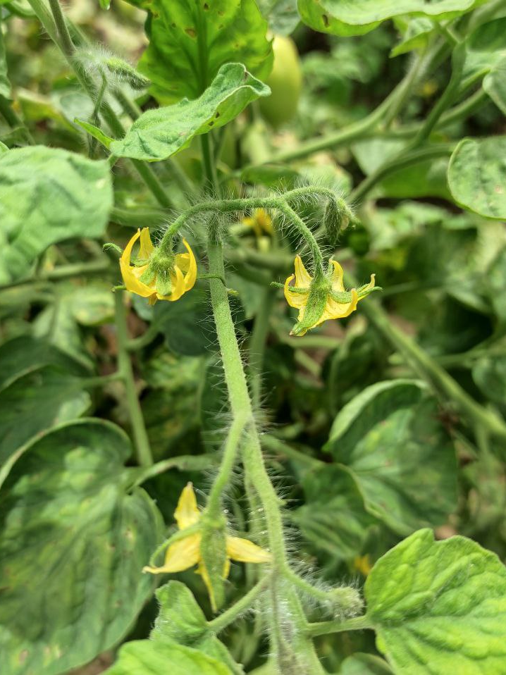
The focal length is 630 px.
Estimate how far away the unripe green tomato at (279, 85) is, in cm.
33.1
